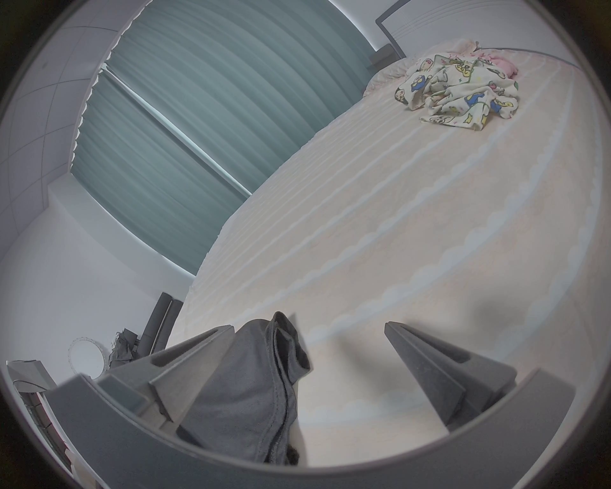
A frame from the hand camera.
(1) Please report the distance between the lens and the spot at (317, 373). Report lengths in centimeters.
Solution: ~13 cm
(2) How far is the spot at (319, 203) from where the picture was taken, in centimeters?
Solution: ~33 cm
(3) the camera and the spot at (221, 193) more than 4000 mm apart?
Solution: no
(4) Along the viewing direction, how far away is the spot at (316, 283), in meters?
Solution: ~0.20 m
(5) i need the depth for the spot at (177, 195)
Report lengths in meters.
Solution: ~1.46 m
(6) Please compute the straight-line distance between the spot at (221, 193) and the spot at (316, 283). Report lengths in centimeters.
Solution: ~168 cm
